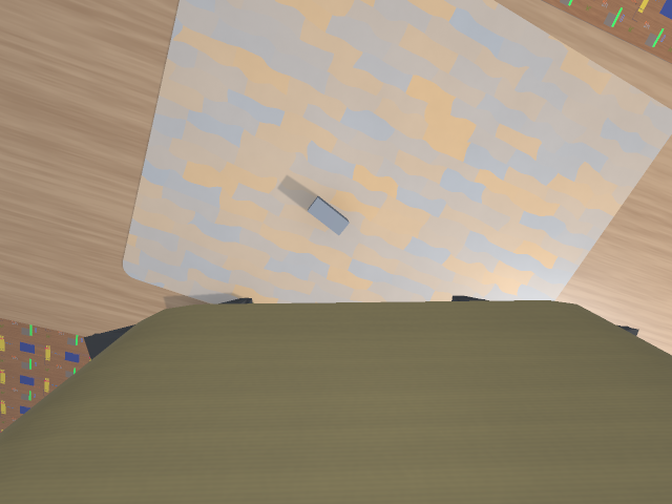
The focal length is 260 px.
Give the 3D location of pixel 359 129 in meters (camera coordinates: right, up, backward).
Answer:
(0.026, 0.135, -0.290)

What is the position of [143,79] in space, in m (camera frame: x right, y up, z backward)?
(-0.195, 0.175, -0.267)

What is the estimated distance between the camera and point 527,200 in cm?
32.2

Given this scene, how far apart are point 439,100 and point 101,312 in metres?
0.480

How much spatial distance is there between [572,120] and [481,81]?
118mm

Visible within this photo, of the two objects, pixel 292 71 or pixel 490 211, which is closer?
pixel 292 71

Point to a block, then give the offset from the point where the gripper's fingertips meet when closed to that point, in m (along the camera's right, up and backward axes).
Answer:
(328, 215), offset (-0.016, 0.062, -0.172)

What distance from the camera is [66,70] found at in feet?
0.858

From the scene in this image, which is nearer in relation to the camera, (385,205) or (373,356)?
(373,356)

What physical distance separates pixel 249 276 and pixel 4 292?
297mm

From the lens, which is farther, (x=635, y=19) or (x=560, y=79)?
(x=635, y=19)

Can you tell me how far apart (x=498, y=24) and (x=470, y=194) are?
0.170m

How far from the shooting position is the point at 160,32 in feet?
0.841

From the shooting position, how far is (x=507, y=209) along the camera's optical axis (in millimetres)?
324

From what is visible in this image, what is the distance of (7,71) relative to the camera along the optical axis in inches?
10.21

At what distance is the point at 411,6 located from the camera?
0.854 ft

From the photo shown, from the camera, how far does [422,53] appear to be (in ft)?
0.892

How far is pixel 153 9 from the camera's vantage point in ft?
0.825
